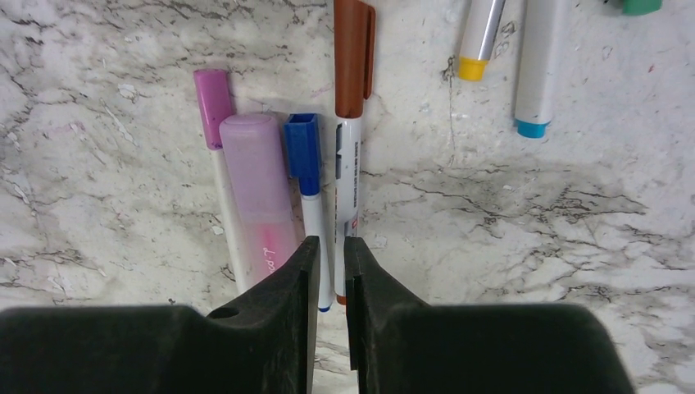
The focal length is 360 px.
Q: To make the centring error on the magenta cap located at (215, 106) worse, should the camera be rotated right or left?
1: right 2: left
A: 1
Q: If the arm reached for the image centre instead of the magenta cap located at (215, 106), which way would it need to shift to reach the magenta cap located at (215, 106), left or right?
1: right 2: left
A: 2
